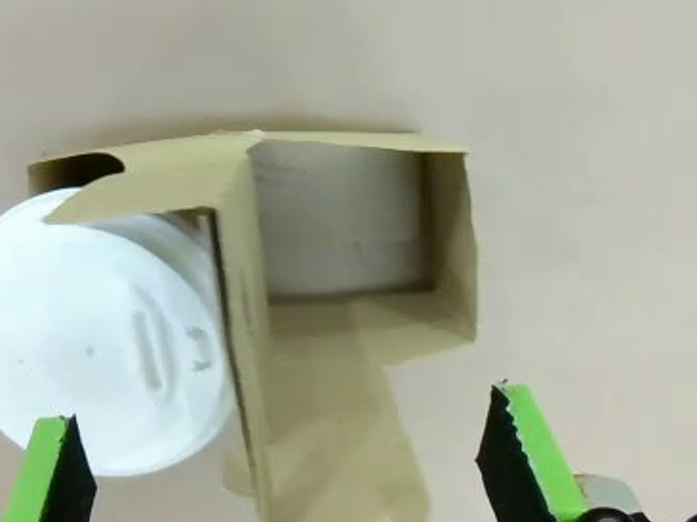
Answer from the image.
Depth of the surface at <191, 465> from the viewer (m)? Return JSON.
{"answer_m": 0.382}
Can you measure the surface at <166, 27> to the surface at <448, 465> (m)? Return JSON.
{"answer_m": 0.295}
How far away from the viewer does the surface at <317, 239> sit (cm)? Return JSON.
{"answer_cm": 36.6}
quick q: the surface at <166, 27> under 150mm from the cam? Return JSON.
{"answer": false}
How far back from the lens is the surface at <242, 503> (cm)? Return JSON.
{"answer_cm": 38.9}
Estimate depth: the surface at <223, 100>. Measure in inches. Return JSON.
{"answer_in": 13.7}
